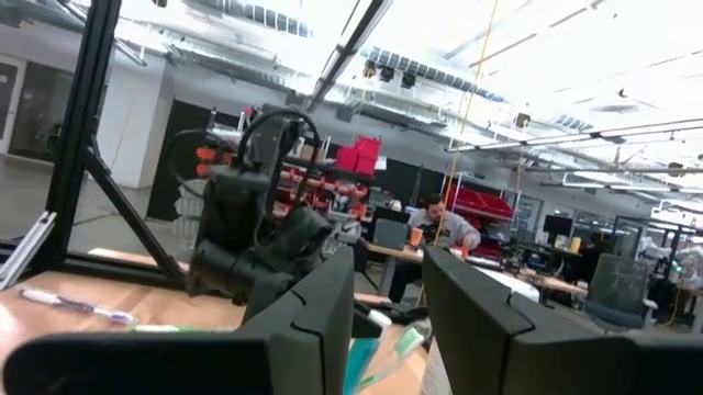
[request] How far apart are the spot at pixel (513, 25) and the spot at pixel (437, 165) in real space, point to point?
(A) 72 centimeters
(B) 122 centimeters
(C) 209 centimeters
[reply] C
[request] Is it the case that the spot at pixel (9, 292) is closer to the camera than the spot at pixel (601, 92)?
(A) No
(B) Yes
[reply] B
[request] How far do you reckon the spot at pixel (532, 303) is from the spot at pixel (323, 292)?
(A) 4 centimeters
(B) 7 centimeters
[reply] A
